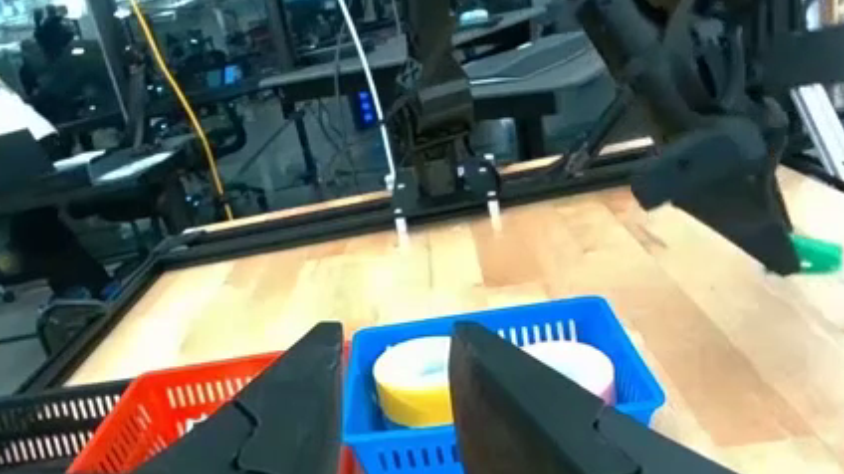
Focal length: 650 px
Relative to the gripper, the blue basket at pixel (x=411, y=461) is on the right.
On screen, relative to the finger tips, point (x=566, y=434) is lower.
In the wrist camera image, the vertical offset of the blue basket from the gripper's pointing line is 0.154m down.
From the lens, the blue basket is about 0.313m away.
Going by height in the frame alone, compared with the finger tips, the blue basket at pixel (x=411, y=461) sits lower.
